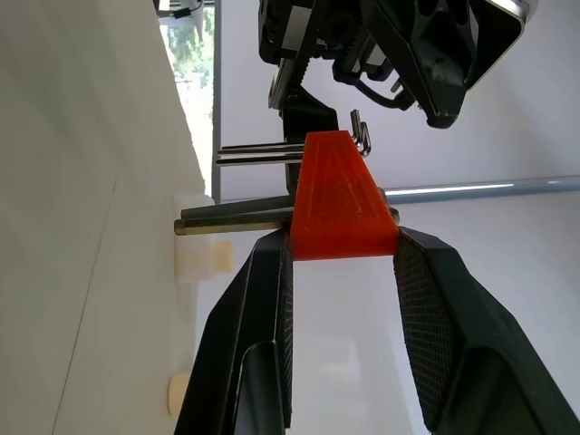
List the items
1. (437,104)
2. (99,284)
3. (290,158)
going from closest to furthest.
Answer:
(437,104), (290,158), (99,284)

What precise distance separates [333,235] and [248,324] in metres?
0.04

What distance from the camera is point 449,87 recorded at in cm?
10.7

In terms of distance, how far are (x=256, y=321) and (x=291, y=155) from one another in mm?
98

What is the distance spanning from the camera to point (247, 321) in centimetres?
6.5

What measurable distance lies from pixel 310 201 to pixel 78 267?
249 millimetres

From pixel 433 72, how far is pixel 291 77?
0.213ft

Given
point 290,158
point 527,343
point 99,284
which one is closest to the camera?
point 527,343

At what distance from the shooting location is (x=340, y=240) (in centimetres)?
9.5

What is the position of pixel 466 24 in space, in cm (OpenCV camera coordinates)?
(6.0, -6.4, 11.6)

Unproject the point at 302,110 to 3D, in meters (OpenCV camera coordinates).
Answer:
(0.008, -0.052, 0.172)

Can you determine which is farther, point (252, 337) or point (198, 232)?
point (198, 232)

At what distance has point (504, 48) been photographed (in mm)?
122

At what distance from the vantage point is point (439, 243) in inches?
3.25

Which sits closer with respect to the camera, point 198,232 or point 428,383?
point 428,383

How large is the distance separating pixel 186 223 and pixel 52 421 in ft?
0.70

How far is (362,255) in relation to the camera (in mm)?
96

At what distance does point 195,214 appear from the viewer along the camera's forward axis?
11.5 cm

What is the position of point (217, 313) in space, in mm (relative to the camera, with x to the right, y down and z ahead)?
(-13, 18, 68)

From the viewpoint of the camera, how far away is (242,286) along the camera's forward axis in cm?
7.2

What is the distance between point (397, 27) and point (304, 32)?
0.04m

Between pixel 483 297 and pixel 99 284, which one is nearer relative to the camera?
pixel 483 297

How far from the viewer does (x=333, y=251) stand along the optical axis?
9.6 centimetres
